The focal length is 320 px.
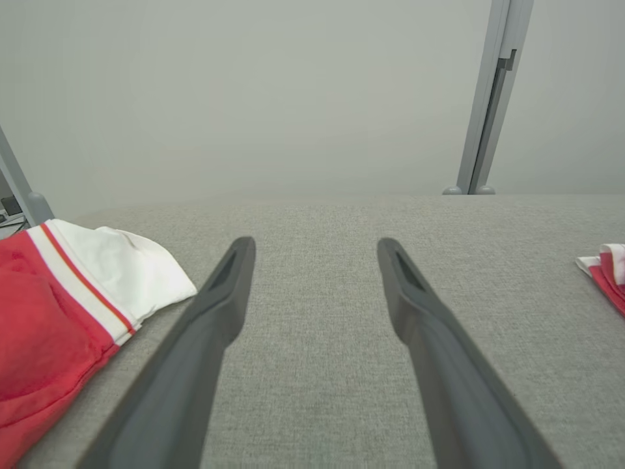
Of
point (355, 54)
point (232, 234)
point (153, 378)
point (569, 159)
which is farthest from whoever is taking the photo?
point (569, 159)

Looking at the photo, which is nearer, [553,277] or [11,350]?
[11,350]

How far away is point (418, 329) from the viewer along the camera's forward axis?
71 mm

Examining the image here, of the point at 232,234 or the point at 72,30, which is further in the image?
the point at 72,30

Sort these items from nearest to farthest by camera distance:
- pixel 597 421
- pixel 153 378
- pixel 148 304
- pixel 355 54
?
pixel 153 378 → pixel 597 421 → pixel 148 304 → pixel 355 54

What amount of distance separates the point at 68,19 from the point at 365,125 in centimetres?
55.8

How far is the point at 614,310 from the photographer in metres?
0.200

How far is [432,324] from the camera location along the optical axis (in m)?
0.069

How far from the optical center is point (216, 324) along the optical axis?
0.076 metres

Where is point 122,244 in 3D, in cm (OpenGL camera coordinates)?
(-14.7, -0.8, -25.2)

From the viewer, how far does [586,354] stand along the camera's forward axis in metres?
0.177

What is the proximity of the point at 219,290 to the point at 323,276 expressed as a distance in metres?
0.174

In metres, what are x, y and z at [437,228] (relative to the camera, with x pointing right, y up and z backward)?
(0.118, 0.005, -0.296)

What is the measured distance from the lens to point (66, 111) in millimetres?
634

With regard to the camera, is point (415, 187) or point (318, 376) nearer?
point (318, 376)

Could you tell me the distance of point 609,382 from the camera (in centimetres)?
16.2

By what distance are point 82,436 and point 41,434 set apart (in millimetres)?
18

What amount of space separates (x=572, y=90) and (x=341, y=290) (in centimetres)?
62.1

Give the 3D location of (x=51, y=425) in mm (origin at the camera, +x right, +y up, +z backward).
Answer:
(-133, -97, -163)

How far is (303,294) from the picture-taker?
0.236 meters

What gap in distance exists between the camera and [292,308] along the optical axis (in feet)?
0.742

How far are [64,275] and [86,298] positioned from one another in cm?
2.2

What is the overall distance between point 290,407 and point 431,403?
0.413 ft
